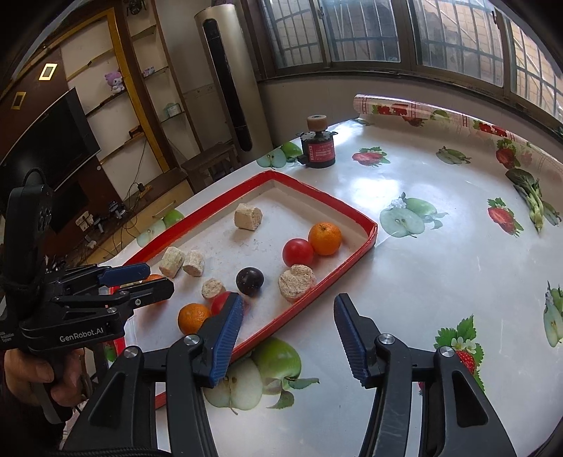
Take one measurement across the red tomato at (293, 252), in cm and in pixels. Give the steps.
Actual size ≈ 3.0 cm
Endpoints: (282, 252), (313, 252)
Size in pixels = 313 - 282 = 31 px
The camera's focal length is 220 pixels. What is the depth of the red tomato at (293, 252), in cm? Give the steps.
Distance = focal length × actual size / size in pixels = 220 × 3.0 / 31 = 21.3 cm
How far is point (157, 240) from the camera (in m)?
0.268
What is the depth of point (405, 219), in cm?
24.2
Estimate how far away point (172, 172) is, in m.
1.723
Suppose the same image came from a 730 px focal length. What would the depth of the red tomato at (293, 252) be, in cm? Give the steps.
Distance = focal length × actual size / size in pixels = 730 × 3.0 / 31 = 70.6 cm
